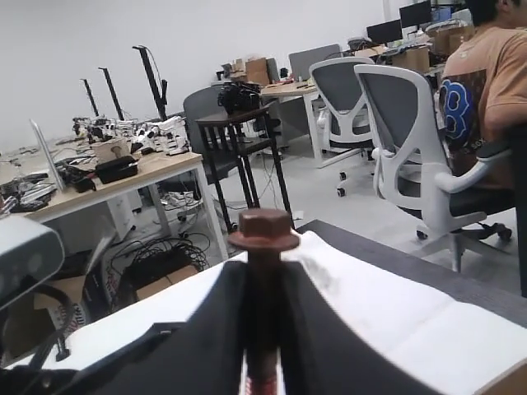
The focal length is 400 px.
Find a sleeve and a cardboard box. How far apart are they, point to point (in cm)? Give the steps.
Sleeve: pixel (509, 82), depth: about 131.4 cm
Cardboard box: pixel (414, 59), depth: about 328.2 cm
Difference in the image plane: about 77.9 cm
Depth difference = 328.2 - 131.4 = 196.8 cm
Total distance = sqrt(difference in the image plane^2 + depth difference^2) = sqrt(77.9^2 + 196.8^2) = 211.7 cm
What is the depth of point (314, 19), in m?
5.75
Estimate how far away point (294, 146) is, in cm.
482.6
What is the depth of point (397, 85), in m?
1.48
